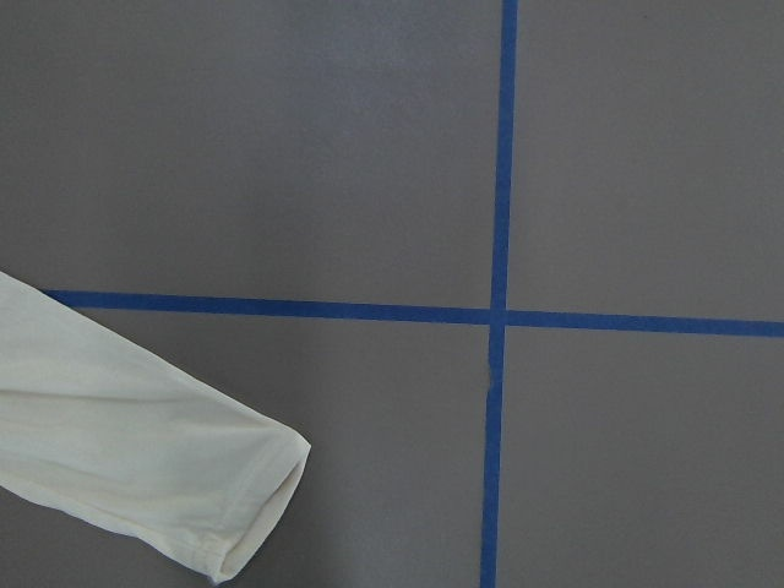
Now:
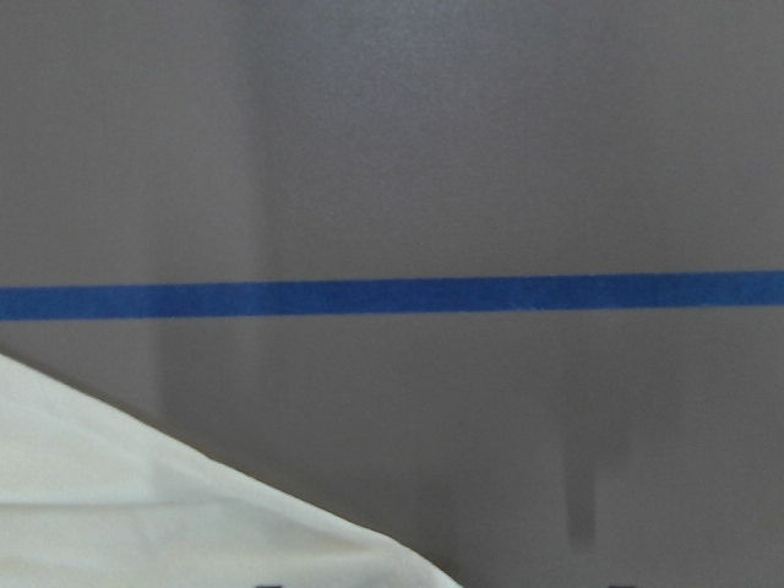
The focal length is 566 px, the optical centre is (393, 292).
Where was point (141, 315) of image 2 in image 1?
[169, 309]
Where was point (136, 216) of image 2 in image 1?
[171, 262]
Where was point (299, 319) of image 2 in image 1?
[245, 316]
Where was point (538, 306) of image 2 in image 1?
[358, 318]
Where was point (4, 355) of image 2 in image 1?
[98, 324]
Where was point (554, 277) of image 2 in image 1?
[366, 304]
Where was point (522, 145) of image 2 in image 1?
[356, 243]
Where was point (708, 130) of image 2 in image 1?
[439, 243]
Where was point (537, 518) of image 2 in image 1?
[351, 418]
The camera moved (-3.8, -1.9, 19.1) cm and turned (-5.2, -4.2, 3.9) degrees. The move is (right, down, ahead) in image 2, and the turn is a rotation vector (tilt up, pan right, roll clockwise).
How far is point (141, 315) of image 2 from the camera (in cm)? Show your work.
In image 1: (169, 309)
Lens distortion: small
With the camera's turn undone = (169, 309) rotated by (5.2, 4.2, -3.9) degrees = (216, 271)
Disparity in x = 216 − 141 = 75 px
Pixels from centre = 216 − 393 = -177 px
Depth = (focal length × move right − pixels from centre × move ahead) / disparity = (566 × (-3.8) − (-177) × 19.1) / 75 = (-2150.8 − (-3380.7)) / 75 = 1229.9 / 75 = 16.4 cm
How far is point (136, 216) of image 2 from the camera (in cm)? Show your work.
In image 1: (171, 262)
Lens distortion: small
With the camera's turn undone = (171, 262) rotated by (5.2, 4.2, -3.9) degrees = (213, 225)
Disparity in x = 213 − 136 = 77 px
Pixels from centre = 213 − 393 = -180 px
Depth = (focal length × move right − pixels from centre × move ahead) / disparity = (566 × (-3.8) − (-180) × 19.1) / 77 = (-2150.8 − (-3438)) / 77 = 1287.2 / 77 = 16.7 cm
